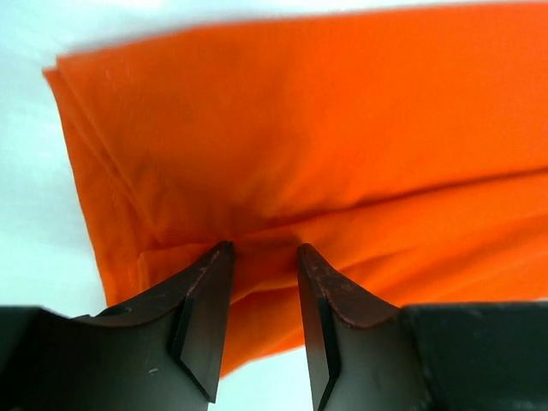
Question: Judge whether the point at (72, 273) lies more than 20 cm away from the camera.
Answer: Nope.

Question: How much farther from the camera is the point at (280, 324) than the point at (156, 150)? [centimeters]
Answer: 3.5

Question: Please tell me whether the point at (311, 37) or the point at (318, 205) is farther from the camera.
Answer: point at (318, 205)

Question: What's the camera depth reading for the point at (245, 80)? [centimeters]
Answer: 12.5

Question: how far away is the point at (72, 273) from the point at (318, 205)
[centimeters]
Answer: 11.3

Question: Please report the distance between the lens and the point at (339, 247). [centimeters]
Answer: 15.3

Question: Calculate the distance from the point at (156, 150) to the point at (339, 247). [centimeters]
Answer: 8.8

